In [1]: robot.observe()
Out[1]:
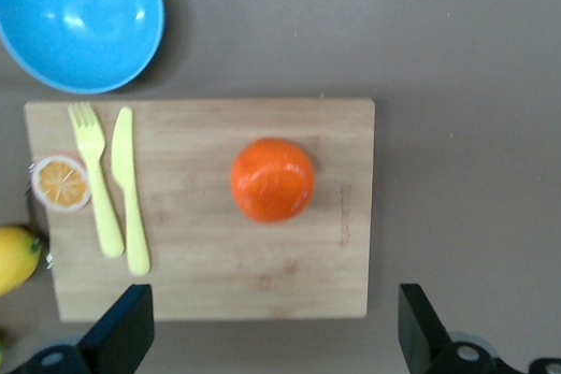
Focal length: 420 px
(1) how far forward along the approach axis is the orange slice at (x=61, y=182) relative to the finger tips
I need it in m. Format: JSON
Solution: {"estimate_m": 0.238}
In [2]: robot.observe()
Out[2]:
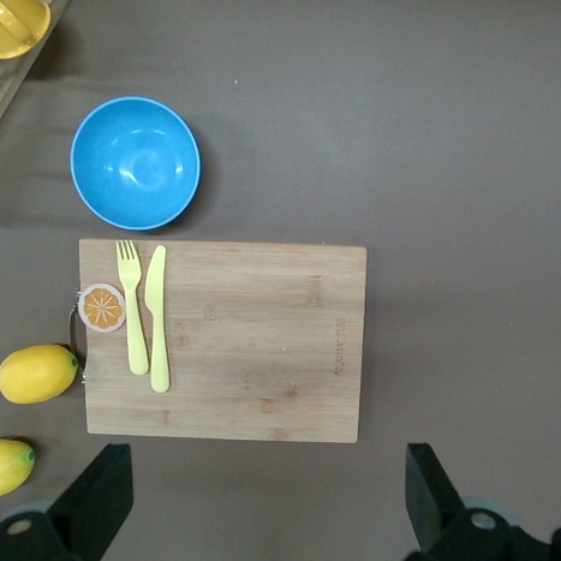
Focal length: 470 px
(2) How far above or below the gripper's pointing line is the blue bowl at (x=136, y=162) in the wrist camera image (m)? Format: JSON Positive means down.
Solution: {"down_m": -0.159}
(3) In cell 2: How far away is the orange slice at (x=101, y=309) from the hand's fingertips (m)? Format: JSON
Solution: {"estimate_m": 0.433}
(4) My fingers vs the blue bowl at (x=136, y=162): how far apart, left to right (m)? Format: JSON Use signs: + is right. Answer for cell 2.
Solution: {"right_m": -0.172}
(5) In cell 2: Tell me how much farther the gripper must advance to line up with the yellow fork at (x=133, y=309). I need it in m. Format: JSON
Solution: {"estimate_m": 0.371}
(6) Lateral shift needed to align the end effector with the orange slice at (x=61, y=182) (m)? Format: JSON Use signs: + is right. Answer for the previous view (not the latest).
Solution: {"right_m": -0.225}
